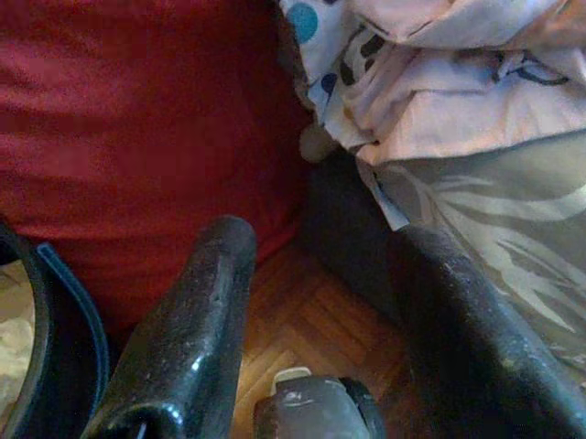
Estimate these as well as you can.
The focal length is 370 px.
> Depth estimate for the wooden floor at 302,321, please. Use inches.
23.2
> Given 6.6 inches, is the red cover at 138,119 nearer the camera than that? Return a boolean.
False
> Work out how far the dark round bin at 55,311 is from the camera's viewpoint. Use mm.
311
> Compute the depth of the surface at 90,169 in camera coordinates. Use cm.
32.4
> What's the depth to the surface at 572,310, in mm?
302
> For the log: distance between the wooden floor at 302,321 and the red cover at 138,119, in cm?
39.7
